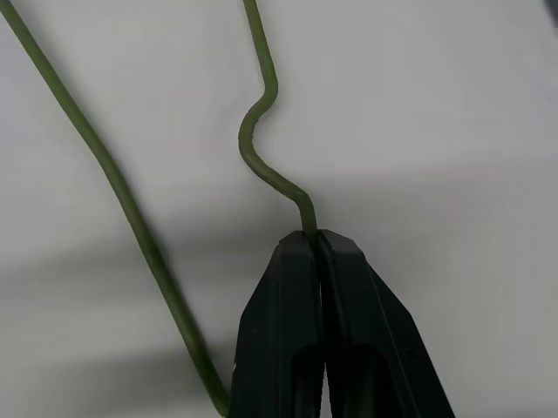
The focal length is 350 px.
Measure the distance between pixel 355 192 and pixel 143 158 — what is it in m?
0.06

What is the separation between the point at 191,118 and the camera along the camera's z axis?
0.10 meters

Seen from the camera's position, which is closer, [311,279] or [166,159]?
[311,279]

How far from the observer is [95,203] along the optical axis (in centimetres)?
9.7

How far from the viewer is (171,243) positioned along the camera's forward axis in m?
0.10

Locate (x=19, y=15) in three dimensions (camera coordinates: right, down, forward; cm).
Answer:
(-7.4, -5.7, 9.9)

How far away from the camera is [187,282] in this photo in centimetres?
9.6

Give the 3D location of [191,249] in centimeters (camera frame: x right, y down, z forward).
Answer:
(-2.3, 1.2, 9.7)

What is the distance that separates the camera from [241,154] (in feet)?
0.32

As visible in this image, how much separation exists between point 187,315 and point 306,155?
5.8 centimetres

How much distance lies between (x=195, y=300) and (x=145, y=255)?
19 millimetres

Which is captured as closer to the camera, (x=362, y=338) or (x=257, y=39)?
(x=362, y=338)

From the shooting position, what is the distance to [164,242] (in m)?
0.10

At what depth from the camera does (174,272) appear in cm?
9.7

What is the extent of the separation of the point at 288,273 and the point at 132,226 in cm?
4.9

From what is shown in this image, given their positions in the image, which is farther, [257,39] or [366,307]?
[257,39]

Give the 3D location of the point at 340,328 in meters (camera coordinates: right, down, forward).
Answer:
(0.012, 0.022, 0.063)

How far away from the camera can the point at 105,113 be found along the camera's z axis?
0.330ft

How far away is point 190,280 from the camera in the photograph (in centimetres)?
9.6
